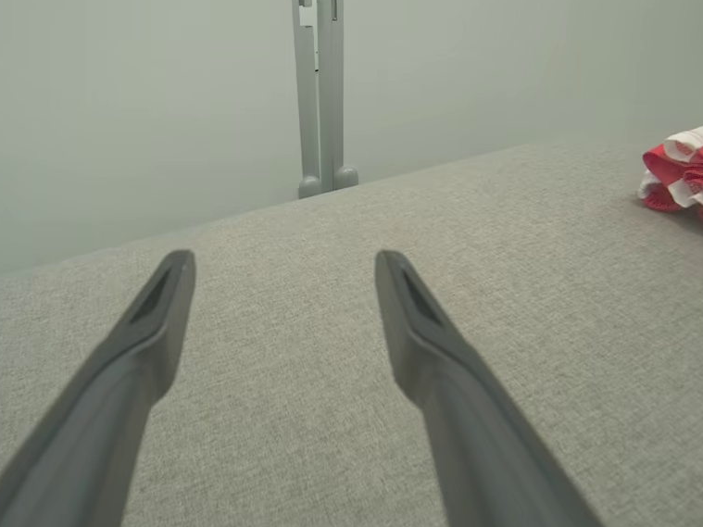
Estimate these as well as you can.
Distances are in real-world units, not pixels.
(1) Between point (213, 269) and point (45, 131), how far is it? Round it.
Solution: approx. 40 centimeters
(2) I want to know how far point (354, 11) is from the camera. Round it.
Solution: approx. 64 centimeters
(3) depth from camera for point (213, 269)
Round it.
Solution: approx. 30 centimeters
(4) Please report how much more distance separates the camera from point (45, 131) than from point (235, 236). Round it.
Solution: approx. 17 centimeters
